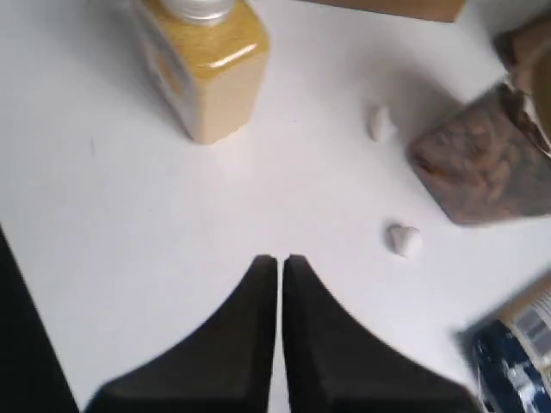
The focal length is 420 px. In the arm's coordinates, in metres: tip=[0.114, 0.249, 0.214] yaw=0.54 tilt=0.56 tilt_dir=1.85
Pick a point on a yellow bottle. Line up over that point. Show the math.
Yellow bottle: pixel (202, 69)
Where the gripper would land: (224, 279)
Error right in the image ≈ -0.025 m
Error up in the image ≈ 0.122 m
Image right, in the arm's axes = (cos(yaw), sin(yaw)) = (cos(0.54), sin(0.54)) = (0.858, 0.514)
Image up, in the arm's axes = (-sin(yaw), cos(yaw)) = (-0.514, 0.858)
Move = error right * image right + error up * image up = -0.025 * (0.858, 0.514) + 0.122 * (-0.514, 0.858) = (-0.084, 0.092) m
Target = tip + move = (0.114, 0.249) + (-0.084, 0.092) = (0.030, 0.341) m
Length of the move = sqrt((-0.084)^2 + 0.092^2) = 0.125 m
Already lined up (within 0.02 m)? 0.125 >= 0.02, so no
